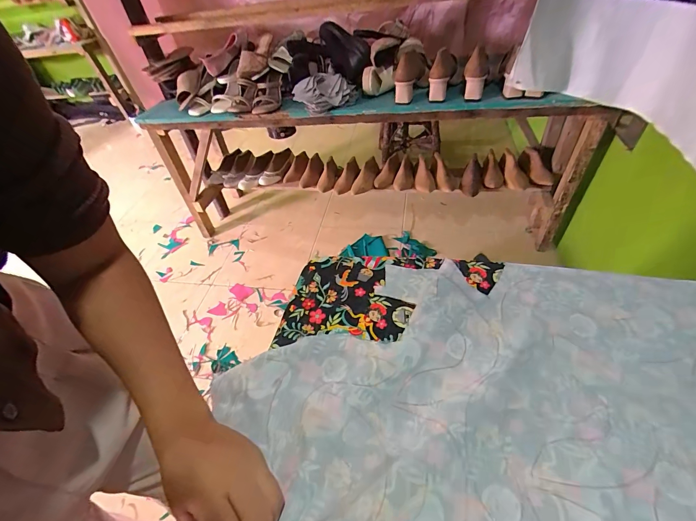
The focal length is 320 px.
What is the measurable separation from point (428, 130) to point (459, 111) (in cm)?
77.5

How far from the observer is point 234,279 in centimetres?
139.8

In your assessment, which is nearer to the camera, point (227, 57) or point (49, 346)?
point (49, 346)

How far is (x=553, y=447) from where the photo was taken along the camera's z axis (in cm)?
26.4

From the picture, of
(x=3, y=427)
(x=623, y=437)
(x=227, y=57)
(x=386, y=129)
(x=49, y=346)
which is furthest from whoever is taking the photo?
(x=386, y=129)

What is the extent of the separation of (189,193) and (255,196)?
0.398m

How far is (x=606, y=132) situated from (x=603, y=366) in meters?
0.897

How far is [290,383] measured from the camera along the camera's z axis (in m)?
0.318

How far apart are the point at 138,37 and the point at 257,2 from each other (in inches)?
17.07

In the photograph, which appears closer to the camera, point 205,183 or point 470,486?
point 470,486

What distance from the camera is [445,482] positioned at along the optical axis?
0.249 m

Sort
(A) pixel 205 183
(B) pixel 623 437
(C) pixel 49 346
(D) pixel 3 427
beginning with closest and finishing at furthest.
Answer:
(D) pixel 3 427 < (B) pixel 623 437 < (C) pixel 49 346 < (A) pixel 205 183

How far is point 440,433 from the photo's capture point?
0.265m

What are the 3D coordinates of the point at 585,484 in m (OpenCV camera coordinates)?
(0.180, 0.170, 0.244)

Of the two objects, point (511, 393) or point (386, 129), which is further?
point (386, 129)

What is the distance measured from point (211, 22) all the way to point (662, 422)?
133.7 cm

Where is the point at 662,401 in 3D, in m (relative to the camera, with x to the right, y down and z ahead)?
(0.276, 0.124, 0.283)

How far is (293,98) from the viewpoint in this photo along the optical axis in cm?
106.1

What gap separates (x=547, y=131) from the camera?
3.875ft

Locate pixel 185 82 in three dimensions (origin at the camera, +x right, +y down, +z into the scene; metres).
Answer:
(-0.583, -0.639, 1.157)

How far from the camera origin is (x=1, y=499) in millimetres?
294

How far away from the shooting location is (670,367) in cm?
29.9

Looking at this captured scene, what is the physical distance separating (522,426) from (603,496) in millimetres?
63
